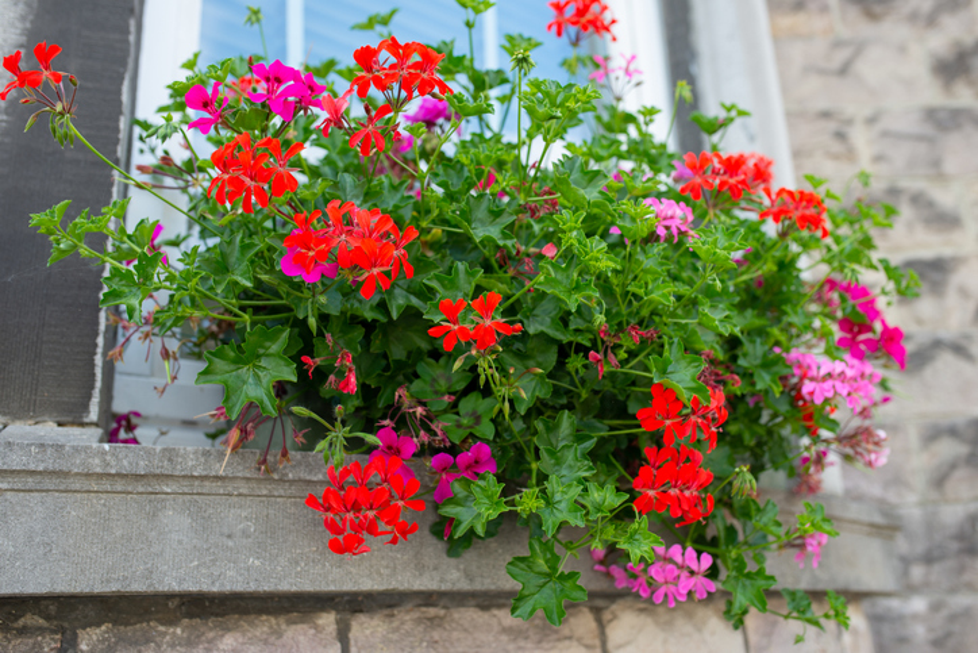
Operator: Let me know the length of the pink flower cluster at (662, 575). In centimeters, please. Digits only.
Robot: 10.9
Operator: Let's figure out how wide the red flower cluster at (351, 245) is. In centimeters, please. Digits only.
Robot: 8.7
Operator: How far should the jaws open to grab the red flower at (674, 484)? In centimeters, please. Digits only.
Robot: 6.6
Operator: Before I do anything, I need to know how wide the green leaf at (250, 369) is. In centimeters, please. Digits only.
Robot: 7.4
